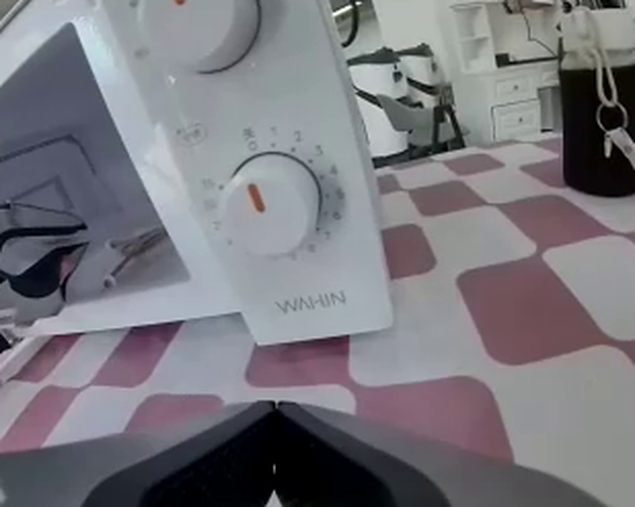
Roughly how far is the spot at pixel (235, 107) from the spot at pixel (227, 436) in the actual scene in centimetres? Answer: Approximately 11.1 cm.
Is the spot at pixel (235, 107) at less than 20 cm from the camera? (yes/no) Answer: Yes
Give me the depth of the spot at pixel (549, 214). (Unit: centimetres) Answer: Depth: 22.3 cm.
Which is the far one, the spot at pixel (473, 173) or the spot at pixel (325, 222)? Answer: The spot at pixel (473, 173) is deeper.
